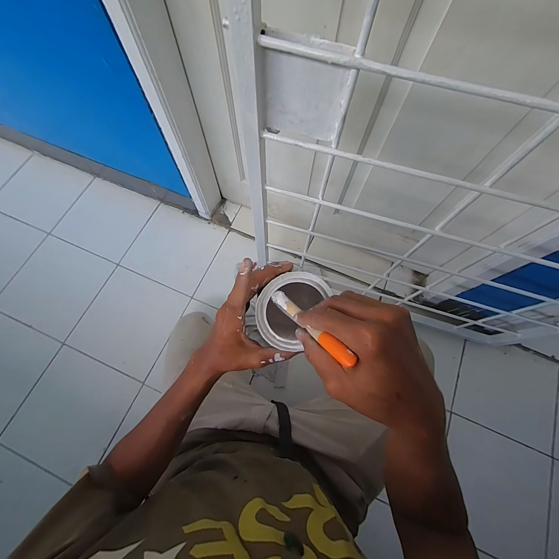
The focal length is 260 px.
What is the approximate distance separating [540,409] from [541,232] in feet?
2.247

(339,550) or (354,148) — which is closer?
(339,550)

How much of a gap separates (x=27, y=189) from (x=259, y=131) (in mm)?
1179

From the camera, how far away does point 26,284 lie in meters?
0.921

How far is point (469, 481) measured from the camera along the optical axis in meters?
0.861

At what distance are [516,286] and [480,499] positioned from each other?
2.359 ft

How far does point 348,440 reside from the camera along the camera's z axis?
0.478 metres

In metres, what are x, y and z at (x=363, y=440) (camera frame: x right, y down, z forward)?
(0.152, 0.292, 0.478)

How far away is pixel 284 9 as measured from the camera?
41.8 cm

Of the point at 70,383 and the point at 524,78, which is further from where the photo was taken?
the point at 70,383

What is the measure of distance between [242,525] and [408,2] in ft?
2.272

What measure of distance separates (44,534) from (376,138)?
776 mm

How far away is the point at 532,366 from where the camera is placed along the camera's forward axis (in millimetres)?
854

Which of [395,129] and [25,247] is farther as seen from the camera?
[25,247]

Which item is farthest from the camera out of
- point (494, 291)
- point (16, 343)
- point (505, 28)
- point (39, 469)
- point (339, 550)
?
point (16, 343)

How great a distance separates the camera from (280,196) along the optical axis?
88.0cm

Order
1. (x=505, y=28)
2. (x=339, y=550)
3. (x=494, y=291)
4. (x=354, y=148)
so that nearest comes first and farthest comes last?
(x=339, y=550) → (x=505, y=28) → (x=354, y=148) → (x=494, y=291)

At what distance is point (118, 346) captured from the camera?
847 mm

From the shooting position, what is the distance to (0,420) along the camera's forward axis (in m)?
0.871

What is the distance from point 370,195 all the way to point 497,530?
3.453 feet

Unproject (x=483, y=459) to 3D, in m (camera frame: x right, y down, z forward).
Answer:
(0.653, 0.576, 0.842)

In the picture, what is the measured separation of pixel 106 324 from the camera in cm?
86.3

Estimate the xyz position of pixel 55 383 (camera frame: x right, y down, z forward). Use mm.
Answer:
(-696, 322, 818)
